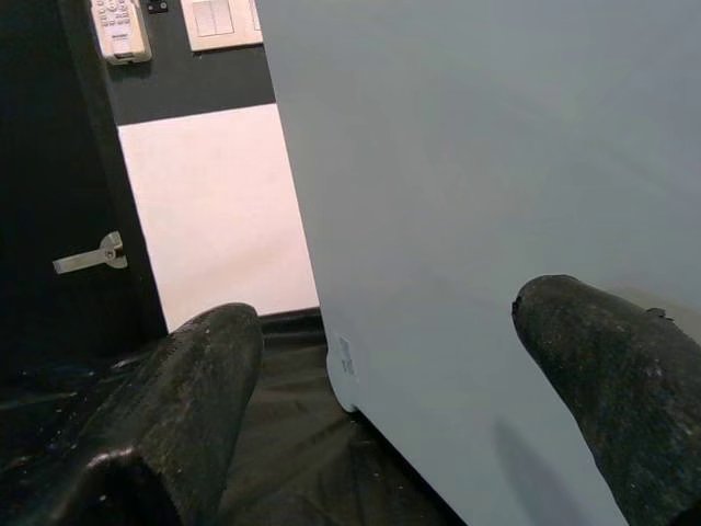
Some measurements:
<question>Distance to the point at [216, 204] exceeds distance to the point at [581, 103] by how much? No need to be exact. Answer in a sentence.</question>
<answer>It's 56 centimetres deeper.</answer>
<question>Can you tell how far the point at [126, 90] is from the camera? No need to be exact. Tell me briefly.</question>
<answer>Roughly 62 centimetres from the viewpoint.</answer>
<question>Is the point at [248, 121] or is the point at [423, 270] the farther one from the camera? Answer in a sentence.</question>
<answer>The more distant is the point at [248, 121].</answer>
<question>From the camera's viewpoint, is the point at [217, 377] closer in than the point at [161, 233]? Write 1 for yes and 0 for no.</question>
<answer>1</answer>
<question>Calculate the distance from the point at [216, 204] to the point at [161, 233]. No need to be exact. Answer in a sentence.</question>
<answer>I'd say 9 centimetres.</answer>
